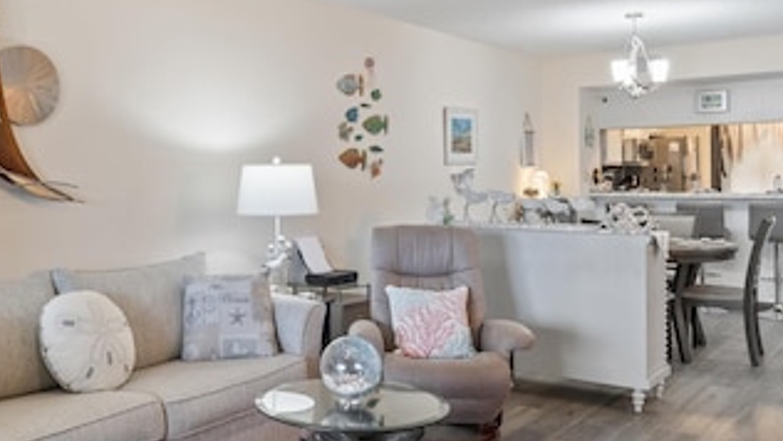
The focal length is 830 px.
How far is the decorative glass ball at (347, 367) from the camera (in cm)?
275.6
